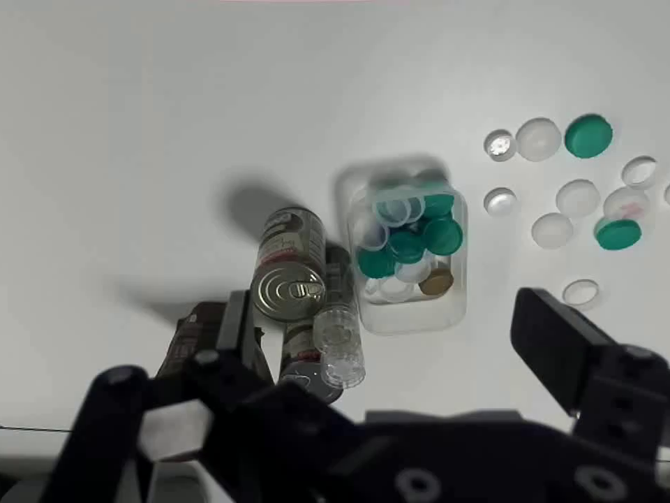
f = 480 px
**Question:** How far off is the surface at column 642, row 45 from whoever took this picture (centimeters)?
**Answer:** 44.8 centimeters

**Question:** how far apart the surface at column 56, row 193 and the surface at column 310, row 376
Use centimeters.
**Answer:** 35.0 centimeters

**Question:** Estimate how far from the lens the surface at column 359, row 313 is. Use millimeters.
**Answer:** 599 millimeters

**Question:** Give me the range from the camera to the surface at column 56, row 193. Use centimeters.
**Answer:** 51.2 centimeters

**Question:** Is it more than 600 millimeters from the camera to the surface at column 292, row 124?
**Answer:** no

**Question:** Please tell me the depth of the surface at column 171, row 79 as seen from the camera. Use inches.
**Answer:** 17.6 inches

